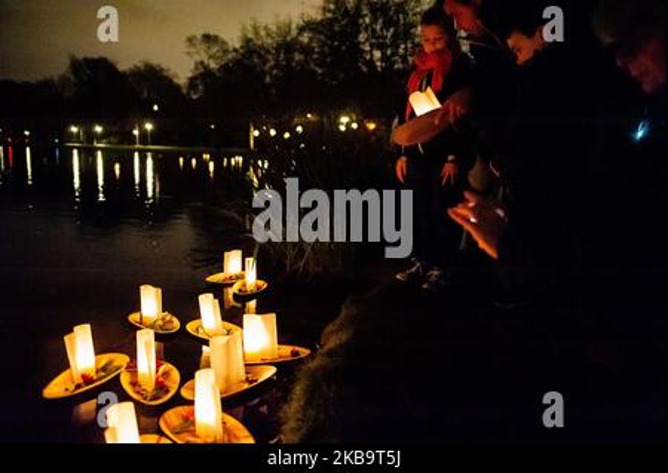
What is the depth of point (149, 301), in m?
4.262
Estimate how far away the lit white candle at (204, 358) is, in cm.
384.6
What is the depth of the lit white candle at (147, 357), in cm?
328.3
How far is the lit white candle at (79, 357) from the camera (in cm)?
341.4
